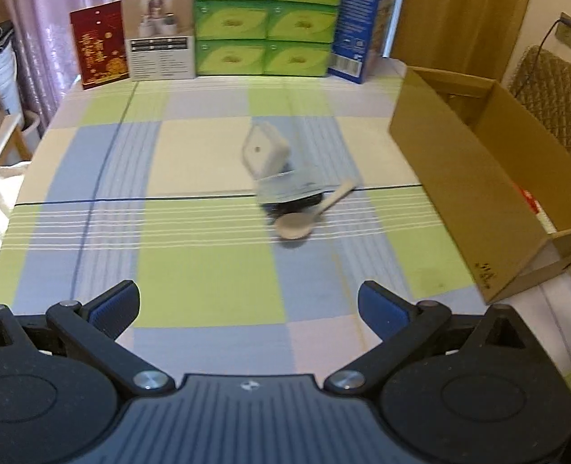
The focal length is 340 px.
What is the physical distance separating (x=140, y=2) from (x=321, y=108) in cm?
37.4

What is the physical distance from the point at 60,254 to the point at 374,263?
1.178ft

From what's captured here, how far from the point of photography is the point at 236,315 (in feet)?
1.03

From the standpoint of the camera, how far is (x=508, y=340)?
0.256 feet

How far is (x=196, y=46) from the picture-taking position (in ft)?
1.75

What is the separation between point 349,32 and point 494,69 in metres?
0.66

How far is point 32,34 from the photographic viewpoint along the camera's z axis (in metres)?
0.97

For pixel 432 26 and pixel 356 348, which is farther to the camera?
pixel 432 26

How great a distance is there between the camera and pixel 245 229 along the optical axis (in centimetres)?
38.3

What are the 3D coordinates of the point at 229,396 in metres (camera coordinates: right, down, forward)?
(-0.010, 0.032, 0.058)

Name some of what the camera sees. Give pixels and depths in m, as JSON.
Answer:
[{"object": "small white rounded-square box", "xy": [265, 150], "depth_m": 0.402}, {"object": "blurred flat packet", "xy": [289, 186], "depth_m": 0.412}, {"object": "pale wooden spoon", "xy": [295, 225], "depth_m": 0.385}]

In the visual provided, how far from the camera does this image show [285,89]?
1.933ft

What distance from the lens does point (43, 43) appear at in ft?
3.40

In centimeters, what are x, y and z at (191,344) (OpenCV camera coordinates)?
(-8.4, 10.5, 28.9)

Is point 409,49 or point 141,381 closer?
point 141,381

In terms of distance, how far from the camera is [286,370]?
28.7 centimetres

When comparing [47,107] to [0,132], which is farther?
[47,107]

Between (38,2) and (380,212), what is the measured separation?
1561 millimetres
